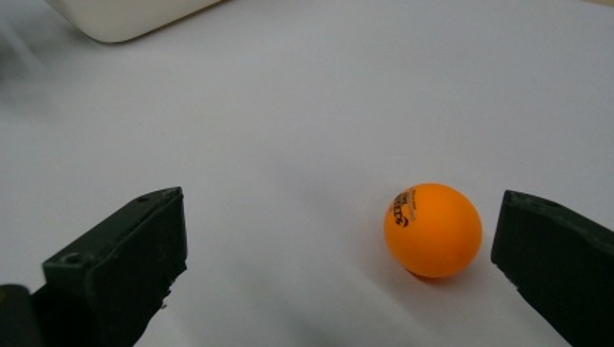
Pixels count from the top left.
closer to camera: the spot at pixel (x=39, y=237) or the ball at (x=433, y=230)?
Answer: The ball at (x=433, y=230).
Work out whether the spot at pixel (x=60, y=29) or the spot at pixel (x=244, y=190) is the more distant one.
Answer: The spot at pixel (x=60, y=29).
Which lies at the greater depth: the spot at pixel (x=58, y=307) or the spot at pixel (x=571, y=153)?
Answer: The spot at pixel (x=571, y=153).
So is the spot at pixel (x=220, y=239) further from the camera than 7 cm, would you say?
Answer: Yep.
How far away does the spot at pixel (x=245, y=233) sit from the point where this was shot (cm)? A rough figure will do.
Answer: Roughly 16 cm.
